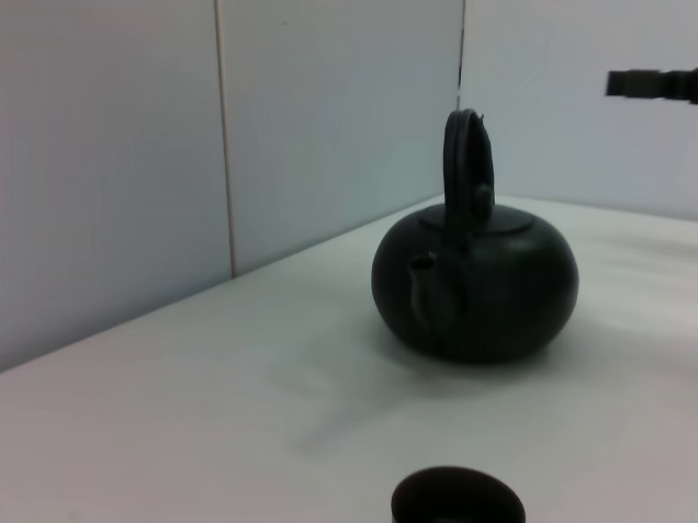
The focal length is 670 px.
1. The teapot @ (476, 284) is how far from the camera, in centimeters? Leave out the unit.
39.3
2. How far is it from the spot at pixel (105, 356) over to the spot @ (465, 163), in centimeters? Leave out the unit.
26.4
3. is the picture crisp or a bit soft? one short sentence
the picture is a bit soft and lacks fine detail.
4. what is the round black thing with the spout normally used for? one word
pouring
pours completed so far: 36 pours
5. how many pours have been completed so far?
36 pours
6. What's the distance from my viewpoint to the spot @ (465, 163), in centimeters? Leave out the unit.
39.2
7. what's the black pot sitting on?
a white surface
